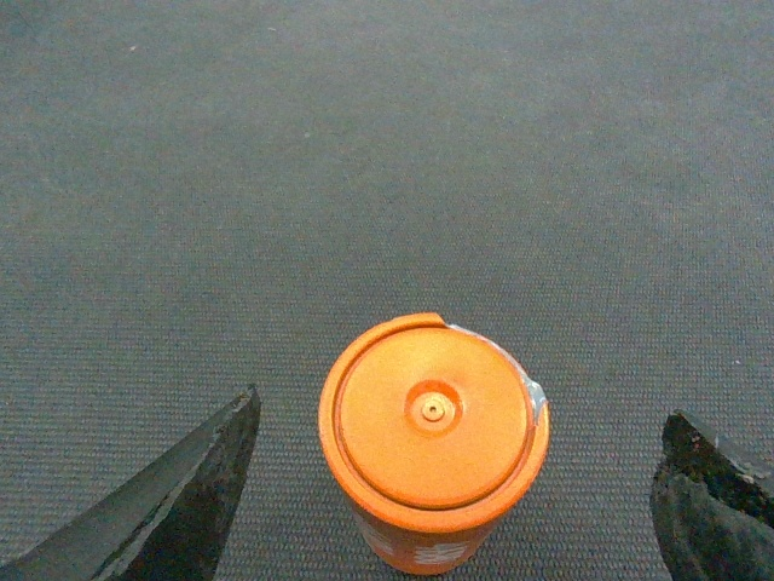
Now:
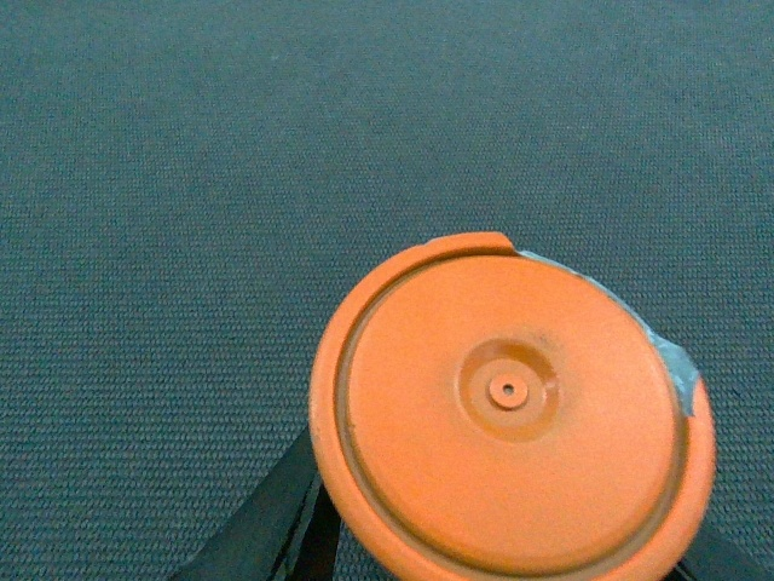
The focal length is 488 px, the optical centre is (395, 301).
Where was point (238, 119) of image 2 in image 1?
[277, 188]
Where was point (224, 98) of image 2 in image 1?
[265, 170]
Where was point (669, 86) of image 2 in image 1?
[635, 168]
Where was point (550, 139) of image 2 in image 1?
[532, 212]
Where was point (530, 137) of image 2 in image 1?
[515, 210]
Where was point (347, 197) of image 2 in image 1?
[364, 257]
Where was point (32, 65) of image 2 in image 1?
[110, 139]
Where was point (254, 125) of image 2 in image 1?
[290, 193]
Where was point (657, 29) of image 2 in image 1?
[629, 117]
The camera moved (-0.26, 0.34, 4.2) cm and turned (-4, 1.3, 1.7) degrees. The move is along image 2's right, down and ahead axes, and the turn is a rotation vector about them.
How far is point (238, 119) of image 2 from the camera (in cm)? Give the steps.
Same point in image 1: (277, 188)
Lens distortion: small
With the camera's turn undone = (277, 188) rotated by (4, -1.3, -1.7) degrees = (259, 155)
Shift in y = 155 - 119 = 36 px
Pixels from centre = 155 - 301 = -146 px
Depth = (focal length × move down - pixels from centre × move ahead) / shift = (488 × 0.34 - (-146) × 4.2) / 36 = (165.92 - (-613.2)) / 36 = 779.12 / 36 = 21.6 cm
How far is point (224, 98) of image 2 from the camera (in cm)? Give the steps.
Same point in image 1: (265, 170)
Lens distortion: small
With the camera's turn undone = (265, 170) rotated by (4, -1.3, -1.7) degrees = (246, 136)
Shift in y = 136 - 98 = 38 px
Pixels from centre = 136 - 301 = -165 px
Depth = (focal length × move down - pixels from centre × move ahead) / shift = (488 × 0.34 - (-165) × 4.2) / 38 = (165.92 - (-693)) / 38 = 858.92 / 38 = 22.6 cm
